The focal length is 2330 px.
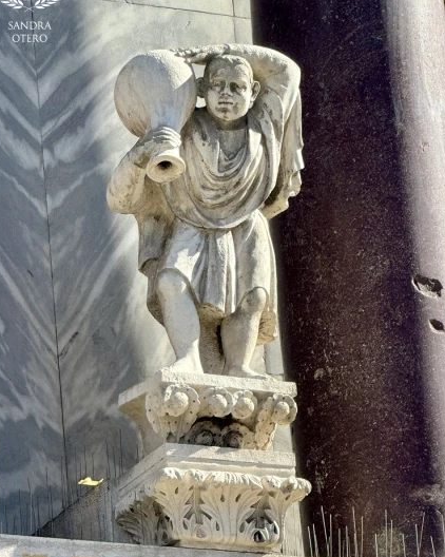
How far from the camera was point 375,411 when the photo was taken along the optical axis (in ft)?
35.5

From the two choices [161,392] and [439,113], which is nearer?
[161,392]

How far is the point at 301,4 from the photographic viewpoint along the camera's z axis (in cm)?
1183

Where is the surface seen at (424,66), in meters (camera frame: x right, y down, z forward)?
(1.00, -1.05, 11.57)

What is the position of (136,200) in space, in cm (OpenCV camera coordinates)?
(-38, -34, 1026)

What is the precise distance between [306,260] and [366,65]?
102 centimetres

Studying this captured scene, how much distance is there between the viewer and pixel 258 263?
401 inches

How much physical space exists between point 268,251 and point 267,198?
0.95 feet

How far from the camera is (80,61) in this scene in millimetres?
12535

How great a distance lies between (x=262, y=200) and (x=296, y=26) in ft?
5.79

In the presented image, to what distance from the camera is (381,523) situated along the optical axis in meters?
10.6

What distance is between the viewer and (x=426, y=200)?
11214 mm

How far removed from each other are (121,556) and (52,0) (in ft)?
14.2

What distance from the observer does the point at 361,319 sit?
1106 cm

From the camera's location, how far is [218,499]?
9.59 metres

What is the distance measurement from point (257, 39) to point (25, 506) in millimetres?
2823

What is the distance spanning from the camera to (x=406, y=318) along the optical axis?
1095 centimetres

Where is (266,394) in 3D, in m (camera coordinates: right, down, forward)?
(0.18, 0.49, 9.82)

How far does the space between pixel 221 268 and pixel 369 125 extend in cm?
166

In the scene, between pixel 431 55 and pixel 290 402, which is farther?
pixel 431 55
